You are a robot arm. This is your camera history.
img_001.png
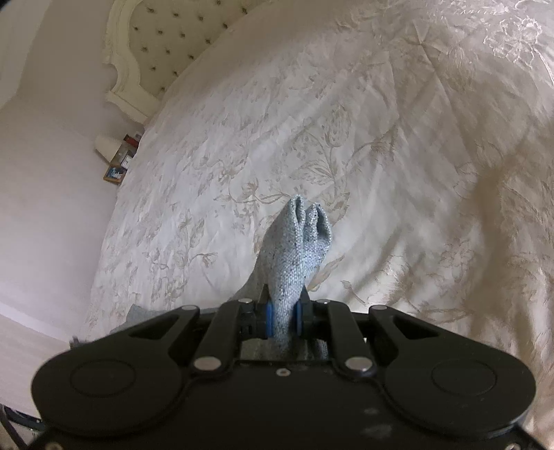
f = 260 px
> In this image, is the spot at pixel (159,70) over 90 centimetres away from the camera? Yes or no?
Yes
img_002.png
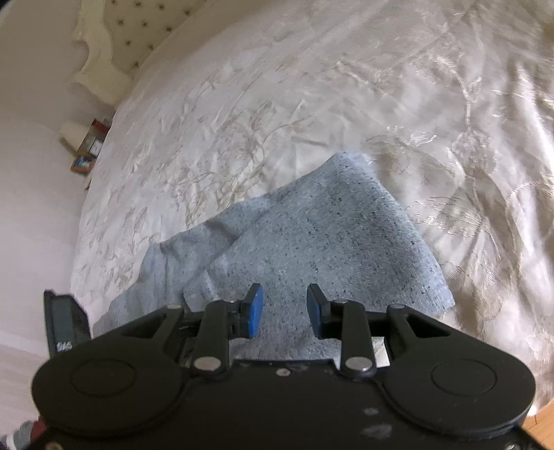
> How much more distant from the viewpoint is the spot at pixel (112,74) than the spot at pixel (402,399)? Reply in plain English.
Estimated 130.2 centimetres.
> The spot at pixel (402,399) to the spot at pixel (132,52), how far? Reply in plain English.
Somewhere around 212.2 centimetres.
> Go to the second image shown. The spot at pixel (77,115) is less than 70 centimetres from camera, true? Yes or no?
No
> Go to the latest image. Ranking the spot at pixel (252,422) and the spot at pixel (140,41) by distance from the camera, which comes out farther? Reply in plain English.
Looks like the spot at pixel (140,41).
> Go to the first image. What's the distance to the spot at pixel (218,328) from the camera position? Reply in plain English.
The depth is 7.4 centimetres.
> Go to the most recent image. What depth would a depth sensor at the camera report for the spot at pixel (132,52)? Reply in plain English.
The depth is 127.0 centimetres.
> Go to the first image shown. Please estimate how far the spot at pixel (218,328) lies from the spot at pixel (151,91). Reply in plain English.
Best guess: 219.5 centimetres.
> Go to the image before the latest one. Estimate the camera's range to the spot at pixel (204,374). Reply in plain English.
Roughly 5.3 centimetres.
